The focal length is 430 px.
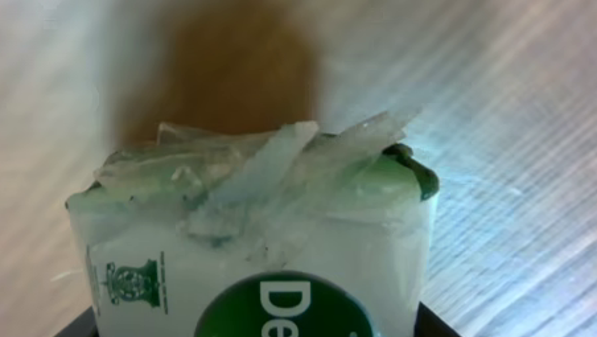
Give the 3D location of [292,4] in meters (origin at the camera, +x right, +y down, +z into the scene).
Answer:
(-0.001, -0.038, 0.097)

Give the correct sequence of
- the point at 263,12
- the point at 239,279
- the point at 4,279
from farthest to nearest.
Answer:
1. the point at 4,279
2. the point at 263,12
3. the point at 239,279

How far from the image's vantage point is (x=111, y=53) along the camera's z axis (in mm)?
97

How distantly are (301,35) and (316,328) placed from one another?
65 millimetres

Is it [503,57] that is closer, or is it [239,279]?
[239,279]

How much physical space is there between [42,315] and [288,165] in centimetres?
11.1

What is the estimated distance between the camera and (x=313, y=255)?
62 millimetres

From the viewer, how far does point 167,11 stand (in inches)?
3.71

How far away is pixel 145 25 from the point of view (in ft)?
0.311

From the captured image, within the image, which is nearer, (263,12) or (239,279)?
(239,279)

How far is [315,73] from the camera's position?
0.342 ft

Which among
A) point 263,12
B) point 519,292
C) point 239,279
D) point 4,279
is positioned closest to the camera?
point 239,279

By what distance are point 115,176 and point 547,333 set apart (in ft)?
0.493

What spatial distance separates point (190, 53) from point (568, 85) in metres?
0.095

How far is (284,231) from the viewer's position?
0.061 m

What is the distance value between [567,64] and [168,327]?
0.360 ft

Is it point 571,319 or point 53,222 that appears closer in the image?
point 53,222

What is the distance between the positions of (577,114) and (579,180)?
0.79 inches

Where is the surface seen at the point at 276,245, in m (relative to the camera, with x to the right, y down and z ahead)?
(-0.003, 0.011, 0.061)

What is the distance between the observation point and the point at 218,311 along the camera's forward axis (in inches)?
2.47

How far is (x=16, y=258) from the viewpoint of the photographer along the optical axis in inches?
4.62

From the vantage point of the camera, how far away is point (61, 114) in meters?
0.101

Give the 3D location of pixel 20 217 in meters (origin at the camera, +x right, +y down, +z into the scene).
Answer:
(-0.077, 0.014, 0.112)
